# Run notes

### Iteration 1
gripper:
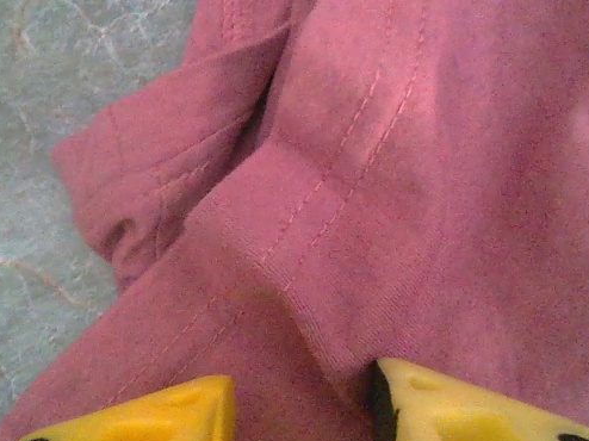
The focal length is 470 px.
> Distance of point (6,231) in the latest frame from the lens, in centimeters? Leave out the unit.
10.8

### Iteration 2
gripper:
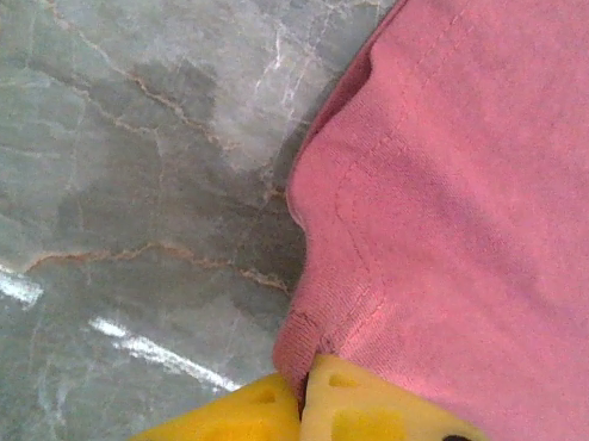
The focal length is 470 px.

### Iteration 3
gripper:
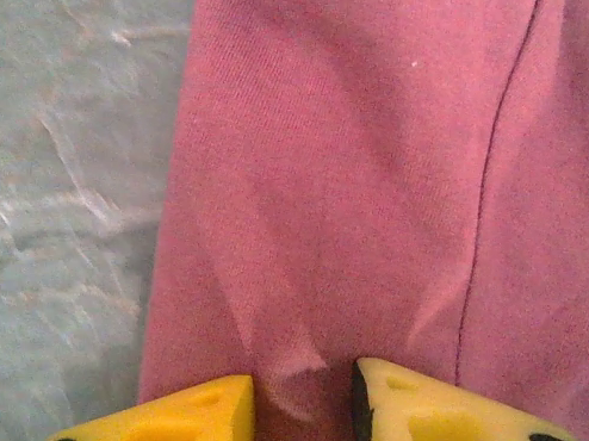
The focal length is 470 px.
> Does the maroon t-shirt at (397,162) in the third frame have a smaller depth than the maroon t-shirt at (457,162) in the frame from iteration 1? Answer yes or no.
yes
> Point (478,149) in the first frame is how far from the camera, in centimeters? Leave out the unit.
12.3
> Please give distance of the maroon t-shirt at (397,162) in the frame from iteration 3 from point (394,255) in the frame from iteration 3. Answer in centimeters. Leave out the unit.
1.9
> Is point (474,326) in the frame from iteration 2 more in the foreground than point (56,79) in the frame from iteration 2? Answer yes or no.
no
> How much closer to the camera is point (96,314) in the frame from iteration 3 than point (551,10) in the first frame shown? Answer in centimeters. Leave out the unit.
3.5
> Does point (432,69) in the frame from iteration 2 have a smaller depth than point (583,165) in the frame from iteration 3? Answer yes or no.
no
